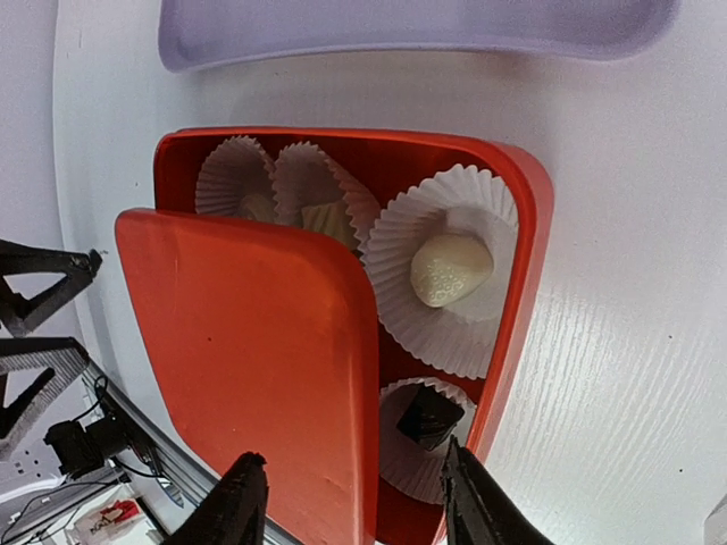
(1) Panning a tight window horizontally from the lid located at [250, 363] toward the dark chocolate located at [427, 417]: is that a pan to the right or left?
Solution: right
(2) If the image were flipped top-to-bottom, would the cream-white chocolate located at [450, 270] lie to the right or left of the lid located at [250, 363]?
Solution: right
